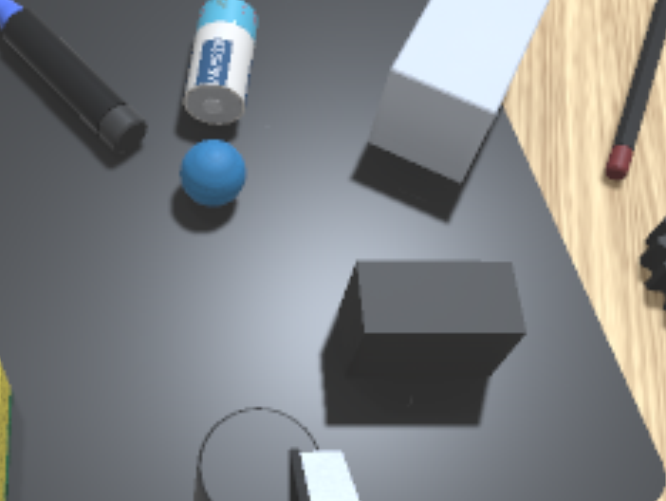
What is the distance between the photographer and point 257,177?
0.372 m

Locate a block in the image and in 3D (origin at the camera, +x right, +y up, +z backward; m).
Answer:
[428,320], at (0.031, -0.023, -0.306)

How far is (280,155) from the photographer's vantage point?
14.93 inches

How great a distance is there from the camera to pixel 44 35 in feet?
1.212

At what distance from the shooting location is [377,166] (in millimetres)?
384

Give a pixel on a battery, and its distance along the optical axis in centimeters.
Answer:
[220,61], 36.6 centimeters

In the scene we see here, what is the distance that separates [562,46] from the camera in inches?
17.22

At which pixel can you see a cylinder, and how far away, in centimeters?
[246, 488], 24.7 centimeters

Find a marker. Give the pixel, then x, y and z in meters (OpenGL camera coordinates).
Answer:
[66, 72], at (-0.110, 0.074, -0.362)

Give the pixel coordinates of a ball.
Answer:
(212, 172)

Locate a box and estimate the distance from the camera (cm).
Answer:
(456, 69), 35.5 cm
